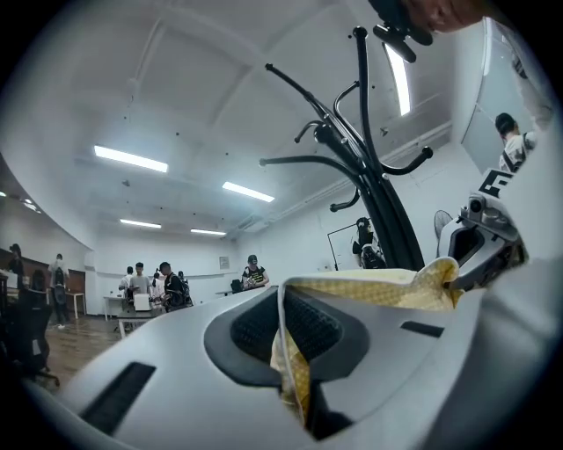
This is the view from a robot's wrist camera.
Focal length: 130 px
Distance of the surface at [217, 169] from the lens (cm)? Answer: 281.8
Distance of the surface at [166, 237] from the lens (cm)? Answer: 390.9
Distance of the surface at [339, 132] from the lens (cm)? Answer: 20.9
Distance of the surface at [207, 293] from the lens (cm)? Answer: 442.4
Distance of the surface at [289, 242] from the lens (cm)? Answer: 404.8
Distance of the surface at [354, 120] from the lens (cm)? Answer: 227.2
